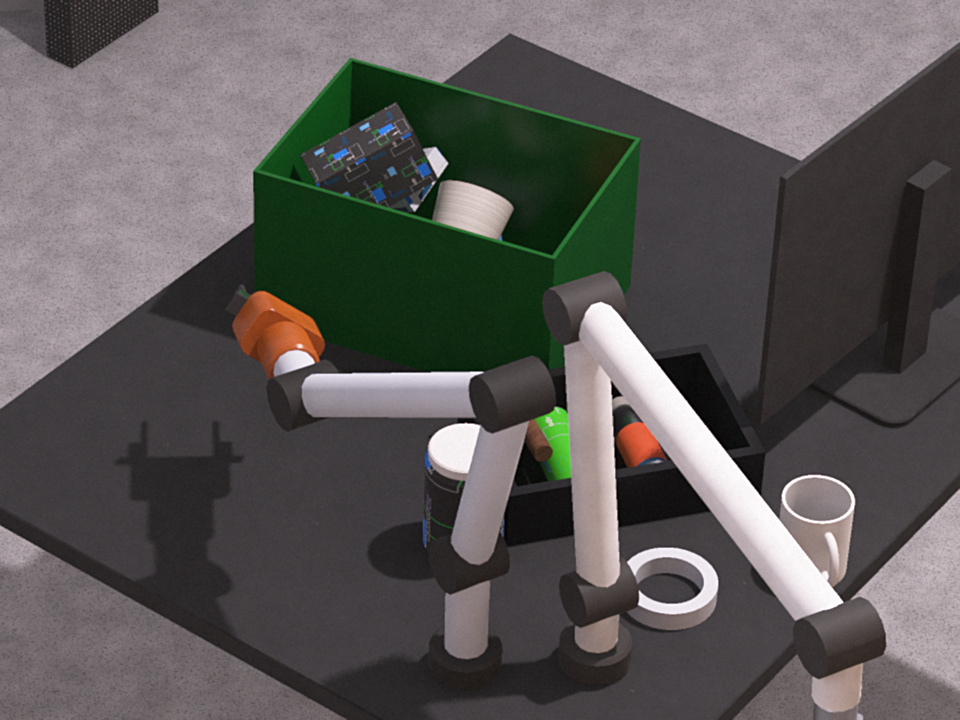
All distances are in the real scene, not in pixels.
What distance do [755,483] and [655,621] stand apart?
9.46 inches

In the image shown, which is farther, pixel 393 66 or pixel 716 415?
pixel 393 66

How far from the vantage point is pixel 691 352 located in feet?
13.408

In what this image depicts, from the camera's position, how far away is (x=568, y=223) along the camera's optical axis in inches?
168.50

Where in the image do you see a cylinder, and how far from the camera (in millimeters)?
[537, 442], 3964 millimeters

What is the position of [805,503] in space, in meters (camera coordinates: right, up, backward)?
(0.360, -0.159, -3.910)

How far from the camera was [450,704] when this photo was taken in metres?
3.735

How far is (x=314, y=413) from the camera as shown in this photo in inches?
146.07

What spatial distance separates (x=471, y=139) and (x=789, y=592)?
1136 millimetres

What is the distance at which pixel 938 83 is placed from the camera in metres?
3.971

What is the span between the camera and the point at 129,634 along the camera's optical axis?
489.7 centimetres

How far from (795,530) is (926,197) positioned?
437 mm

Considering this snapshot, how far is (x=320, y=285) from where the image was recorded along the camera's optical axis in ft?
13.625

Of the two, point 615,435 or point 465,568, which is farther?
point 615,435

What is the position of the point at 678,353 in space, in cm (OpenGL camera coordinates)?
(22.9, 0.8, -408.5)

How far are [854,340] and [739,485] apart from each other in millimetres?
767

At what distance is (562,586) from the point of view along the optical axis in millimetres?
3728

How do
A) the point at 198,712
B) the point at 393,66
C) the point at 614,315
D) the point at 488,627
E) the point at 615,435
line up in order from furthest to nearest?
the point at 393,66 → the point at 198,712 → the point at 615,435 → the point at 488,627 → the point at 614,315
